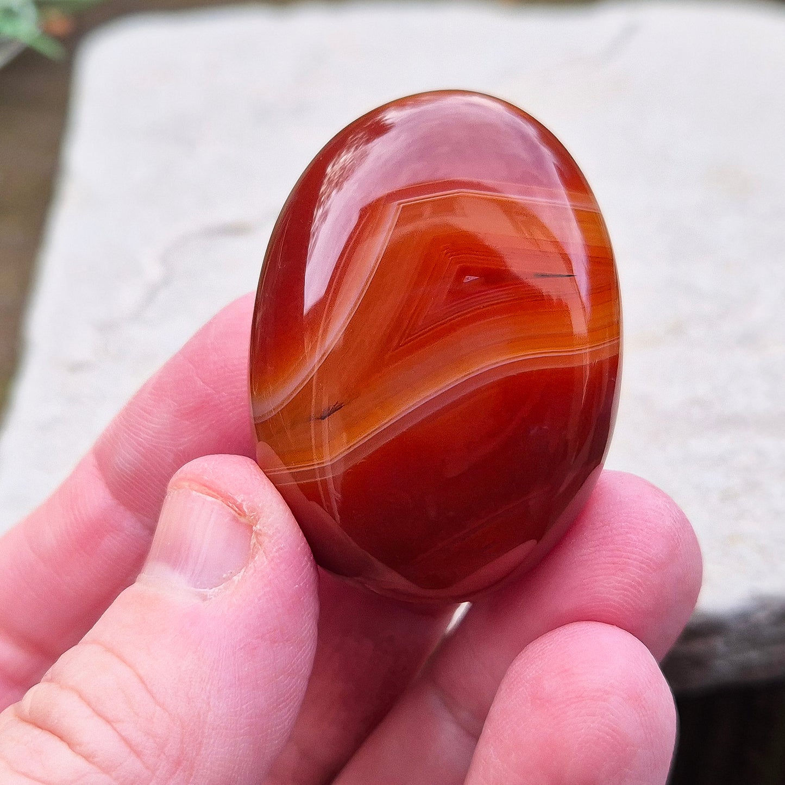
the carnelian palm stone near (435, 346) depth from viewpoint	16.9 cm
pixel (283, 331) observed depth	17.5 cm
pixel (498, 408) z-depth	16.9 cm
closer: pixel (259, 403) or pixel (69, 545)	pixel (259, 403)
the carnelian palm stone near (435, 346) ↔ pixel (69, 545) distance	7.8 cm
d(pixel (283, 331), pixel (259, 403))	1.0 cm
